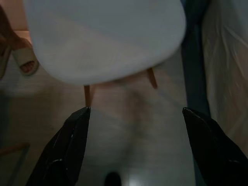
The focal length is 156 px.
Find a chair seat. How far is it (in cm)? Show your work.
Position in the image: (105, 38)
Edges: (32, 42), (181, 42)
Span in the image = 181 - 32 = 149 px
Physical span: about 39.9 cm
Distance from the camera = focal length * physical span / span in the image = 156 * 39.9 / 149 = 41.8 cm
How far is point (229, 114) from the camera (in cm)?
39.4
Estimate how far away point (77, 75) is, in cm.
39.9
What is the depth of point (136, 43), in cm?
41.1
